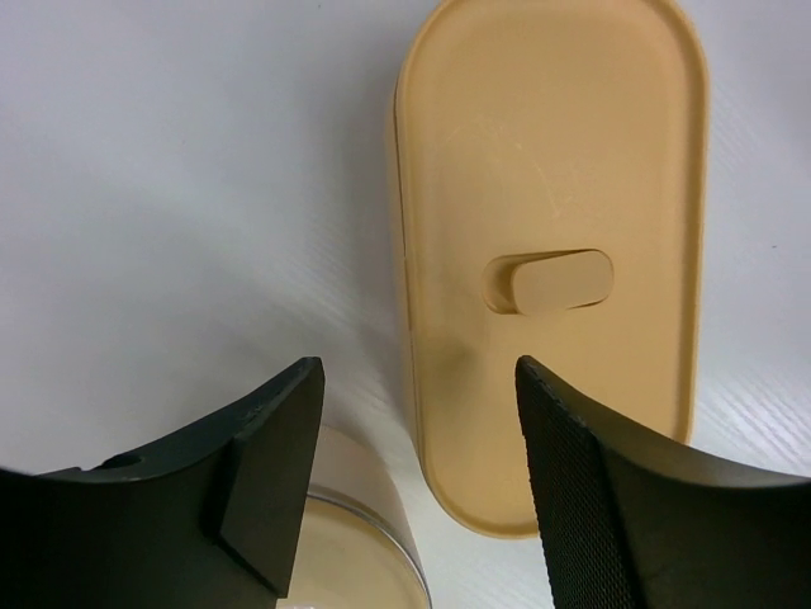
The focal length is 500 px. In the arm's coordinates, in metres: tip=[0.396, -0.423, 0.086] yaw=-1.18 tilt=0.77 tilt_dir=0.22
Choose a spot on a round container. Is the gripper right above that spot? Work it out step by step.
Round container: pixel (356, 547)
Where the gripper would land: (407, 357)
Offset right in the image ≈ -0.019 m
Offset up in the image ≈ -0.053 m
Image right, in the arm's axes = (cos(yaw), sin(yaw)) = (cos(-1.18), sin(-1.18)) = (0.381, -0.925)
Image up, in the arm's axes = (-sin(yaw), cos(yaw)) = (0.925, 0.381)
Move = offset right · image right + offset up · image up = -0.019 · (0.381, -0.925) + (-0.053) · (0.925, 0.381) = (-0.056, -0.003) m
Goal = tip + move = (0.396, -0.423) + (-0.056, -0.003) = (0.340, -0.426) m
Distance to move = √((-0.056)² + (-0.003)²) = 0.056 m
Lined up (within 0.02 m)? 0.056 ≥ 0.02, so no
